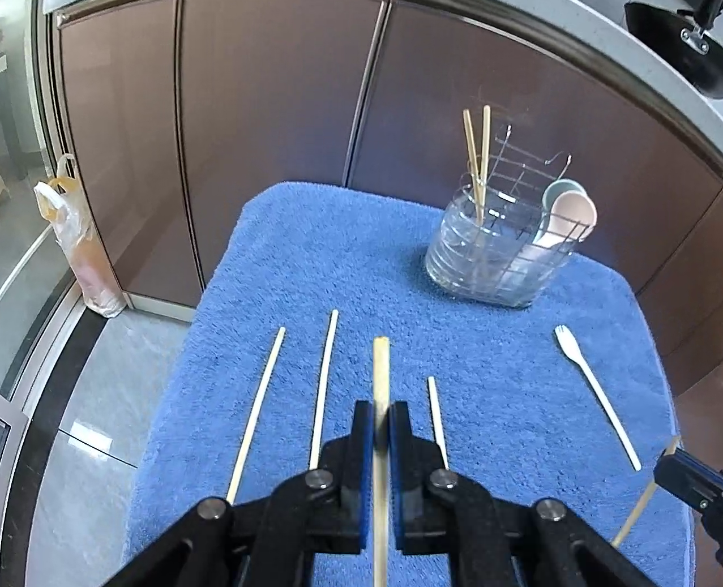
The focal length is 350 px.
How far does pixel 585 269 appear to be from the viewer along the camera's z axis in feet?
1.488

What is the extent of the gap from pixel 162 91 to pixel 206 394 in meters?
0.412

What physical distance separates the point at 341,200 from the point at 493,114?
0.728 ft

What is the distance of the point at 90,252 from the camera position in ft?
1.998

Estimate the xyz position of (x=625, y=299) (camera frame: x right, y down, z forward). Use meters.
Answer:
(0.415, 0.001, 0.434)

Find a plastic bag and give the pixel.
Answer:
[75, 243]

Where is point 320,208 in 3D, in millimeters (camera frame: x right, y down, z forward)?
(-52, -106, 423)

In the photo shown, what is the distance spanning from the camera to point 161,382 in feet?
2.268

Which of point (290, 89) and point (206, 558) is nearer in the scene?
point (206, 558)

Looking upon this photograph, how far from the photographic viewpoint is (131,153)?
0.443 meters

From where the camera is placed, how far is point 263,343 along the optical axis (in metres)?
0.289

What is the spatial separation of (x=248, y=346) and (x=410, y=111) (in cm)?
31.9

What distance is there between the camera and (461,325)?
34.1cm

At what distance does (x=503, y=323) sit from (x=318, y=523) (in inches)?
13.05

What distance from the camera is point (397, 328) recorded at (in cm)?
32.5

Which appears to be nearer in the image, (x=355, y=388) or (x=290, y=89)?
(x=355, y=388)

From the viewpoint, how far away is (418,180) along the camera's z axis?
17.60 inches

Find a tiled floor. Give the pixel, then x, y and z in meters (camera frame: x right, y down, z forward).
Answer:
(103, 390), at (-0.623, 0.215, 0.639)

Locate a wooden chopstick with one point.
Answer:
(380,373)

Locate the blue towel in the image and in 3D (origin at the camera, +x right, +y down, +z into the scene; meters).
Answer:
(386, 276), at (0.027, -0.018, 0.367)
